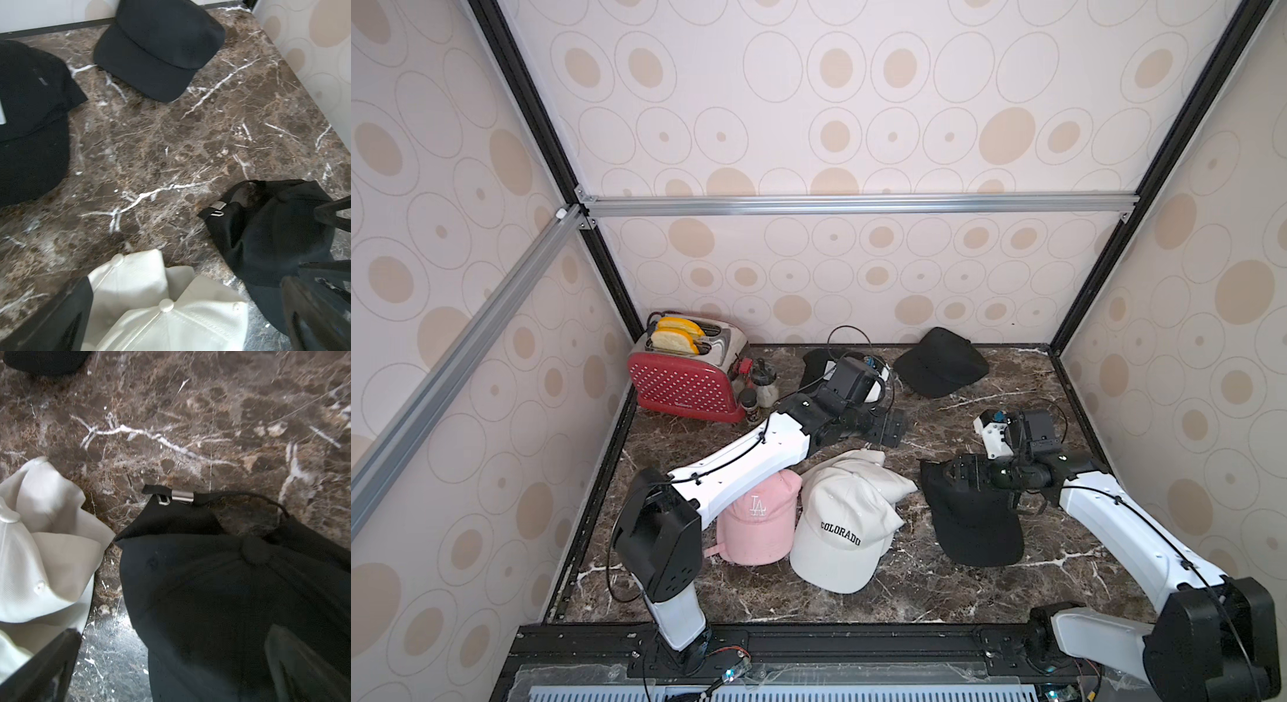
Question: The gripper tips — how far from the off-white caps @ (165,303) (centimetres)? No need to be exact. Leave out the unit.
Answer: 12

